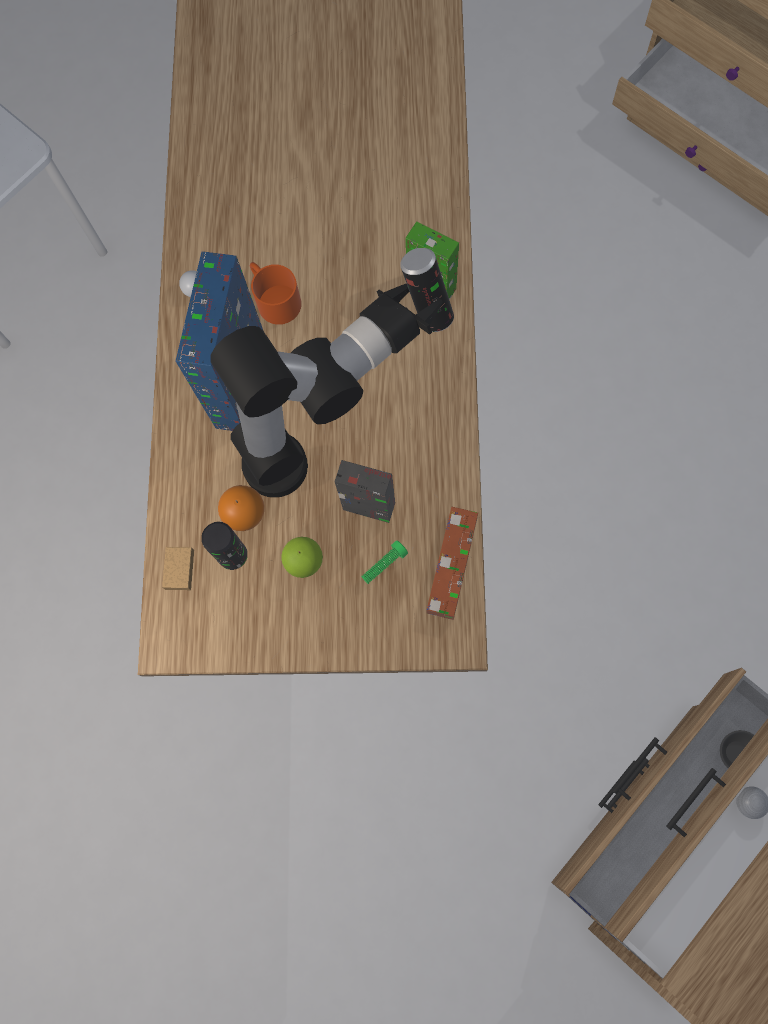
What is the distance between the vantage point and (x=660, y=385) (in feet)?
8.511

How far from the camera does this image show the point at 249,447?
1559 millimetres

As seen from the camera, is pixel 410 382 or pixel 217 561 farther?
pixel 410 382

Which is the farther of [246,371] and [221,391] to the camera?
[221,391]

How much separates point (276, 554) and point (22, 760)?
1.149 meters

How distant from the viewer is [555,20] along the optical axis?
115.11 inches

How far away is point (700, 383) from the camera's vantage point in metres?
2.591

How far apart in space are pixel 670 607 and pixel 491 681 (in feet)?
1.611

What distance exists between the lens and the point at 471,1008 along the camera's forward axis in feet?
7.240

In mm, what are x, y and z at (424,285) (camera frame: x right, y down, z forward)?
(59, -332, 1412)

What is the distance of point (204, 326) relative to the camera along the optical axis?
1.478 m

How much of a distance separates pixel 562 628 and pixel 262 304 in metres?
1.174

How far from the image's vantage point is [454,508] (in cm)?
165.1

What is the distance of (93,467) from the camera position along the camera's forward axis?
2599 millimetres

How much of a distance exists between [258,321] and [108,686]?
3.826ft

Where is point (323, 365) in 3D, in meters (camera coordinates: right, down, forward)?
(-0.087, -0.210, 1.384)

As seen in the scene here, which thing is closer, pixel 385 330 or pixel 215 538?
pixel 385 330

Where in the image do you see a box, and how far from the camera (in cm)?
(365, 491), 153.4 cm
